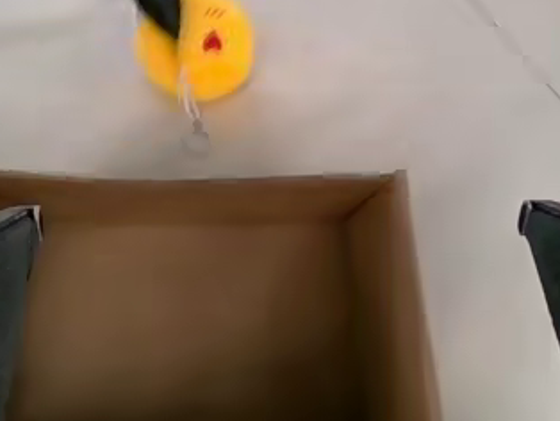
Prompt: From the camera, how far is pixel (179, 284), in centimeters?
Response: 29.6

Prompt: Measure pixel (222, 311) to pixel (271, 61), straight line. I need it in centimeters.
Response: 19.0

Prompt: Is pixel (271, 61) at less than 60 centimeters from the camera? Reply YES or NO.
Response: YES

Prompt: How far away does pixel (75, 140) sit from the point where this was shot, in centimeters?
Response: 35.6

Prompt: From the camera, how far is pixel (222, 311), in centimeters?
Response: 29.3

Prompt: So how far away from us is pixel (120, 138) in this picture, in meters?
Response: 0.360

